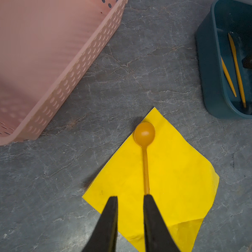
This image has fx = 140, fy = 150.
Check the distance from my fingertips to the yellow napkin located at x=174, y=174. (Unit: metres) 0.205
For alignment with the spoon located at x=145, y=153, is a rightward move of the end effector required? yes
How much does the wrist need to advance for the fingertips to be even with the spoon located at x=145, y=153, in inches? 6.0
